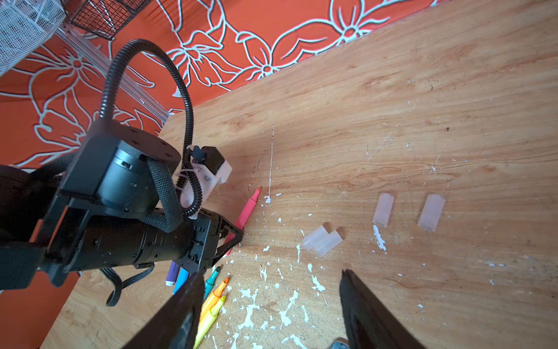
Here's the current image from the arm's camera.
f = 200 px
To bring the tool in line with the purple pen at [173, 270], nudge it left.
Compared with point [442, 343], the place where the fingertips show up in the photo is higher.
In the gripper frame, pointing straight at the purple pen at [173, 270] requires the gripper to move down.
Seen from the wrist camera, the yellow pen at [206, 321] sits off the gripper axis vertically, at 214 millimetres down.
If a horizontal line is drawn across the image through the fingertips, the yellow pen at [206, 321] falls below it.
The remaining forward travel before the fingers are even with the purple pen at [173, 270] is 178 millimetres.
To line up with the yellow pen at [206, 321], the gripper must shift left.
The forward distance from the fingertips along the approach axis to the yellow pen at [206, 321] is 93 millimetres.
